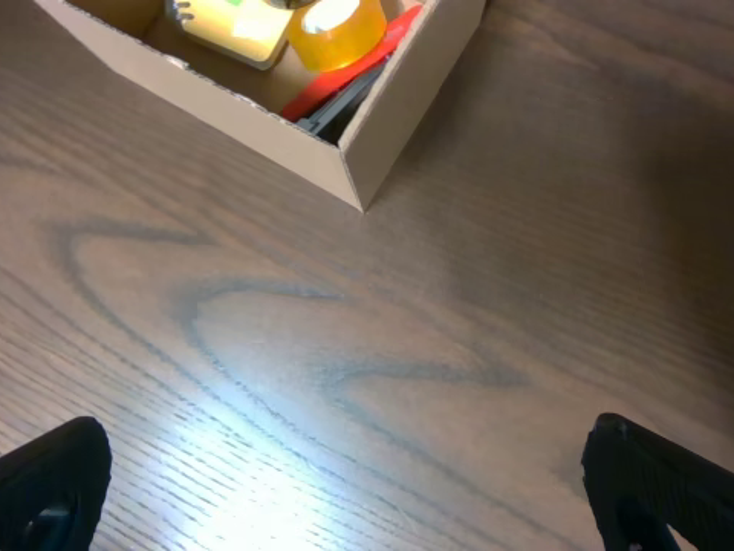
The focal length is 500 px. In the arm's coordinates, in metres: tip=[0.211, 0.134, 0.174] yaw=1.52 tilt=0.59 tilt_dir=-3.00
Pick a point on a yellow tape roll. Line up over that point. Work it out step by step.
Yellow tape roll: pixel (338, 25)
Going straight down, the gripper lands at: (384, 385)
Error right in the image ~ -0.019 m
Error up in the image ~ 0.186 m
Image right, in the arm's axes = (cos(yaw), sin(yaw)) = (cos(1.52), sin(1.52)) = (0.051, 0.999)
Image up, in the arm's axes = (-sin(yaw), cos(yaw)) = (-0.999, 0.051)
Move = error right * image right + error up * image up = -0.019 * (0.051, 0.999) + 0.186 * (-0.999, 0.051) = (-0.187, -0.009) m
Target = tip + move = (0.211, 0.134) + (-0.187, -0.009) = (0.024, 0.125) m
Length of the move = sqrt((-0.187)**2 + (-0.009)**2) = 0.187 m
Already lined up (within 0.02 m)? 0.187 >= 0.02, so no
